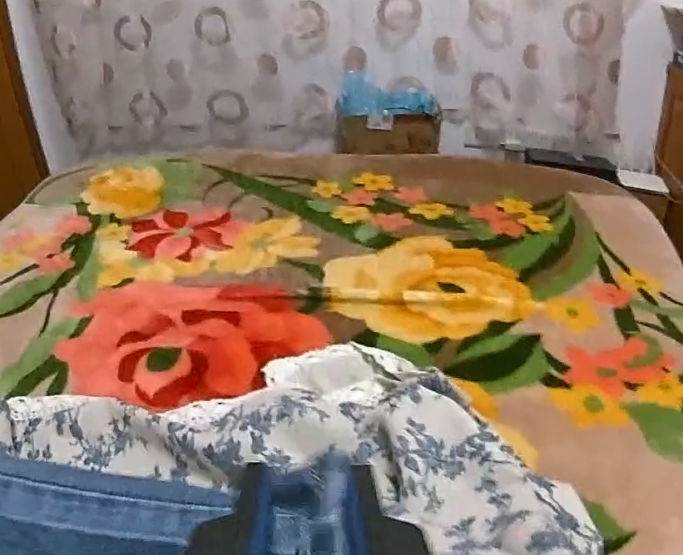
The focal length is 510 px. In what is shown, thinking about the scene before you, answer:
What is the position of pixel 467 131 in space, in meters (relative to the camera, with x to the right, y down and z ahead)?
(0.438, -0.517, 1.768)

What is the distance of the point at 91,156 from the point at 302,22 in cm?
104.2

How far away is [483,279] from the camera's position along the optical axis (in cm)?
72.4

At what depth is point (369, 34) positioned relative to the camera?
166.1 centimetres

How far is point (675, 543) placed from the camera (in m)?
0.378

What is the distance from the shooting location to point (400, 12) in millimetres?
1609

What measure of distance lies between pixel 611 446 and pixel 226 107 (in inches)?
68.11

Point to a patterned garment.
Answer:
(395,441)

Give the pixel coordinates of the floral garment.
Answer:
(353, 424)

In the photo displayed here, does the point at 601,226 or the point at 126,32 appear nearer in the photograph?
the point at 601,226

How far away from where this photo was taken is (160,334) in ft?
2.097

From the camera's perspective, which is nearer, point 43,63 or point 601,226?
point 601,226

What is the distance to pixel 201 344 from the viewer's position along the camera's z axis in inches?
24.40

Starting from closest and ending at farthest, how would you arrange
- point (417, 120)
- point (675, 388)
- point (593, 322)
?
point (675, 388) → point (593, 322) → point (417, 120)

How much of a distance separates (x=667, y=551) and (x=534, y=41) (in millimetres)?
1611

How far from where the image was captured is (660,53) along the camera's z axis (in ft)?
4.867

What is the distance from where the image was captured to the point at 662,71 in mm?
1513

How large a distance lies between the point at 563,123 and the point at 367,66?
698 millimetres

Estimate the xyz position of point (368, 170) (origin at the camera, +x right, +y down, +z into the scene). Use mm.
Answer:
(55, -216, 1058)
